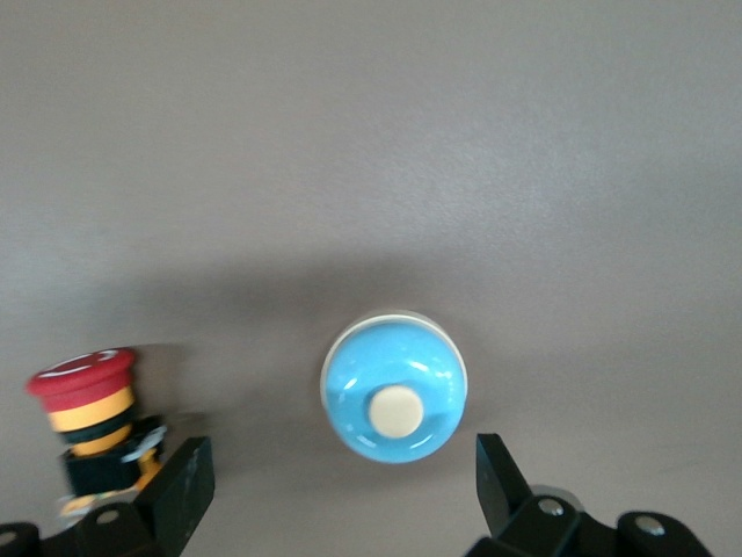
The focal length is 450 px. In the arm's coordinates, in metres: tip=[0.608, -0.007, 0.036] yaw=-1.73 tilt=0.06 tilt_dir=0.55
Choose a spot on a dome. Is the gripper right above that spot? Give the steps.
Dome: at (394, 395)
Spot straight below the gripper: (347, 429)
Offset right in the image ≈ 0.019 m
Offset up in the image ≈ 0.017 m
Image right, in the arm's axes = (cos(yaw), sin(yaw)) = (cos(-1.73), sin(-1.73)) = (-0.159, -0.987)
Image up, in the arm's axes = (-sin(yaw), cos(yaw)) = (0.987, -0.159)
Move = offset right × image right + offset up × image up = 0.019 × (-0.159, -0.987) + 0.017 × (0.987, -0.159) = (0.014, -0.021) m
New position = tip + move = (0.608, -0.007) + (0.014, -0.021) = (0.622, -0.028) m
Distance to move = √(0.014² + (-0.021)²) = 0.025 m
Lined up (within 0.02 m)? 0.025 ≥ 0.02, so no
